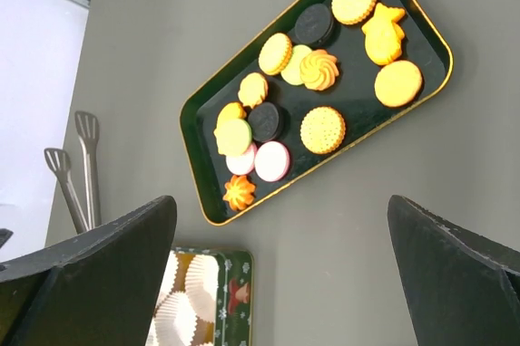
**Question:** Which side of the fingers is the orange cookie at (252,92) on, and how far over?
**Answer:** 3.9 centimetres left

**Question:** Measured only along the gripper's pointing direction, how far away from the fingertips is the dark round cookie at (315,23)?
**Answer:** 27.3 centimetres

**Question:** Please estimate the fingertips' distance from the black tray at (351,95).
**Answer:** 23.2 centimetres

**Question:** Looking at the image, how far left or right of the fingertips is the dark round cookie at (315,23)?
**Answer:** 3.1 centimetres right

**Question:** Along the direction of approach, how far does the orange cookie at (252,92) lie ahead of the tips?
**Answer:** 23.9 centimetres

